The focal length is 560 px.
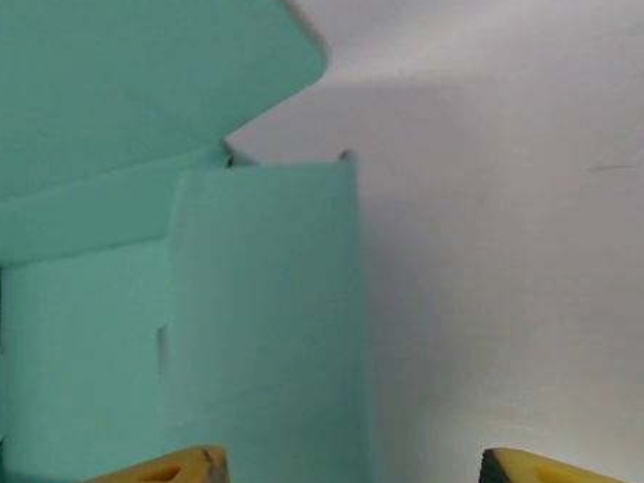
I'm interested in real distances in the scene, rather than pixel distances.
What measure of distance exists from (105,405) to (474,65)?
163 mm

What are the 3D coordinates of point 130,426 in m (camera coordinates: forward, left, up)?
(0.191, 0.065, -0.063)

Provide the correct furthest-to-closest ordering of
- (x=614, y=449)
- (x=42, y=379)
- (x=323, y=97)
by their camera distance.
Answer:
(x=42, y=379)
(x=323, y=97)
(x=614, y=449)

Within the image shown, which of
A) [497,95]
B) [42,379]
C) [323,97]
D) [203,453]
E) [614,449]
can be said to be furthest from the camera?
[42,379]

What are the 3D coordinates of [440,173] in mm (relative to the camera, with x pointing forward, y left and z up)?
(148, -31, 18)

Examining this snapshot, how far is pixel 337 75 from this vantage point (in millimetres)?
166

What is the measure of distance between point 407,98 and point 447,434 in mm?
90

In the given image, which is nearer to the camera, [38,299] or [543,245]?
[543,245]

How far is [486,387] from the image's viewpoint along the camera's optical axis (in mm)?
137

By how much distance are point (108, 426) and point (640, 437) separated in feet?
0.54

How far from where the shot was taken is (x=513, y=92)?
5.53 inches

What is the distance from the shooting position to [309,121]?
0.554 feet

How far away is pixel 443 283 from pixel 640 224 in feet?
0.16

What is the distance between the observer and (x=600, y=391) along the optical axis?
0.407ft

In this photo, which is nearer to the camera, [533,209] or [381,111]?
[533,209]

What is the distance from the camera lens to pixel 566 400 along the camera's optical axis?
0.417ft

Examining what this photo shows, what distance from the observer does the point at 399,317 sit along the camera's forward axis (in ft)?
0.49

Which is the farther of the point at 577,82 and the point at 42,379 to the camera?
the point at 42,379

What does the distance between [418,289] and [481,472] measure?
0.202 feet

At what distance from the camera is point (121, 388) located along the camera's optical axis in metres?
0.20

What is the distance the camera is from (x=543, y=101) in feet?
0.45

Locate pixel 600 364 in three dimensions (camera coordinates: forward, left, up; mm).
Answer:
(125, -64, -28)

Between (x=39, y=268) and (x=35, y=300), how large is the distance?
0.041 ft
